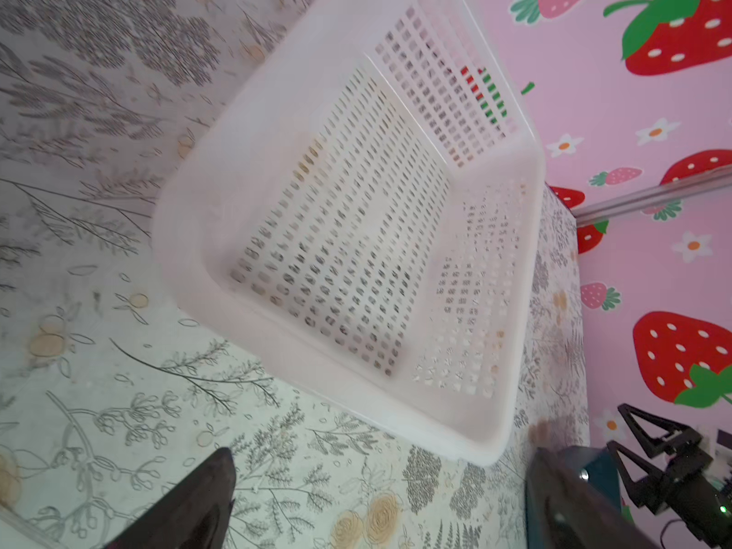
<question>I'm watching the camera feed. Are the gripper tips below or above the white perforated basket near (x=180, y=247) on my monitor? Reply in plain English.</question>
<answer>In the image, the gripper tips are below the white perforated basket near (x=180, y=247).</answer>
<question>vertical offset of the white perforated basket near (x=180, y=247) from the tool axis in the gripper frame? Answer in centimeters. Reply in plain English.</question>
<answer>For the arm to point straight at the white perforated basket near (x=180, y=247), its up/down shift in the tool frame is 5.0 cm up.</answer>
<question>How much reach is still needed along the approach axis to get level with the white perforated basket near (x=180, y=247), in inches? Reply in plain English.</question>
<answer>The axial distance from the jaws to the white perforated basket near (x=180, y=247) is 1.8 in.</answer>
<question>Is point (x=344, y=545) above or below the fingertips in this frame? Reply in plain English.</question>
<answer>Point (x=344, y=545) appears below the fingertips in the frame.</answer>
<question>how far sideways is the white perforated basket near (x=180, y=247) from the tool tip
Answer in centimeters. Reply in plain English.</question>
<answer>Centering the tool tip on the white perforated basket near (x=180, y=247) calls for a sideways translation of 7.3 cm left.</answer>
